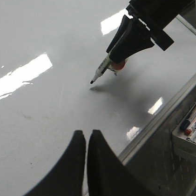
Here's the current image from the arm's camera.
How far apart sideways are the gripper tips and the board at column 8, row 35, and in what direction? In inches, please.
Left: 5.5 in

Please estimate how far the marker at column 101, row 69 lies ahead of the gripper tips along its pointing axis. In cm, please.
Roughly 28.2 cm

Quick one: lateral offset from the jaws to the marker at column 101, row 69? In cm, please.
Right: 3.0 cm

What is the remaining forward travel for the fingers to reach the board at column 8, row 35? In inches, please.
Roughly 13.0 in

